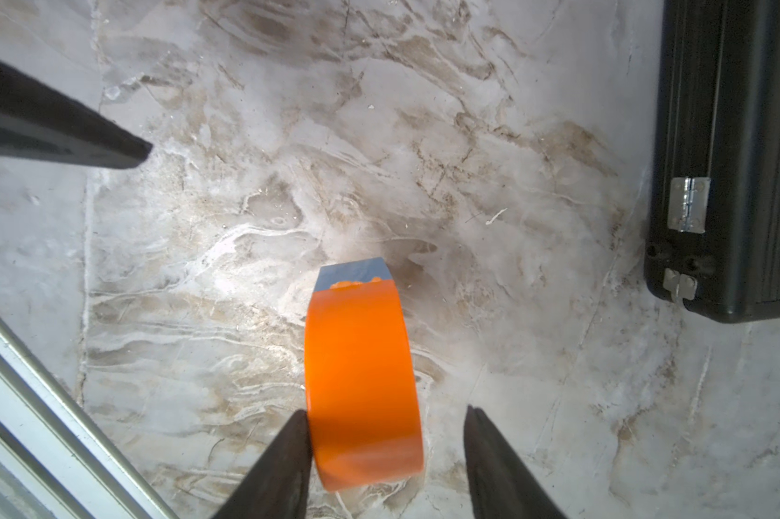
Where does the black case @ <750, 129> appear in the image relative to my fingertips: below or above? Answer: Above.
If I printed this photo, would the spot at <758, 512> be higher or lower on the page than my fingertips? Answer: Lower.
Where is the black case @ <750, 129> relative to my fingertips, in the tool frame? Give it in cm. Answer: Right by 19.3 cm, then up by 6.5 cm, then forward by 11.8 cm.
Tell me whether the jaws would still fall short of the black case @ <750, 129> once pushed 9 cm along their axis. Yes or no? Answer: Yes.
